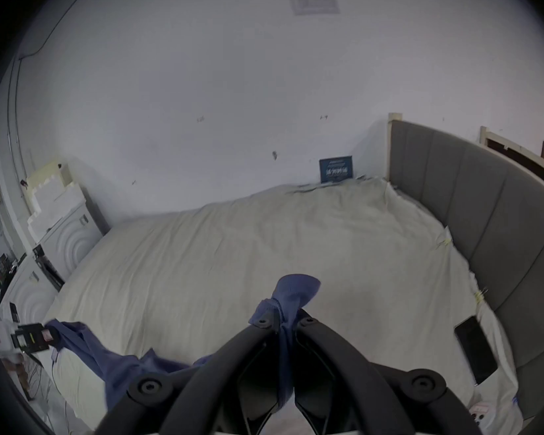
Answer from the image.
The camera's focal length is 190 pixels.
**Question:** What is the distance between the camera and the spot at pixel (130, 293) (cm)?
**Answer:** 53 centimeters

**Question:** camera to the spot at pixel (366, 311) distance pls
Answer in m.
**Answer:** 0.33 meters

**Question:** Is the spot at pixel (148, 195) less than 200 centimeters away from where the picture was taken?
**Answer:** Yes

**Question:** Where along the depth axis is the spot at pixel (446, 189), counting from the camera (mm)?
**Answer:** 385 millimeters

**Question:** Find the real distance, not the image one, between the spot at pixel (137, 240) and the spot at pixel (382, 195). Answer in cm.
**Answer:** 124 centimeters

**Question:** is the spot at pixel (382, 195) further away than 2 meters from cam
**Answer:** No

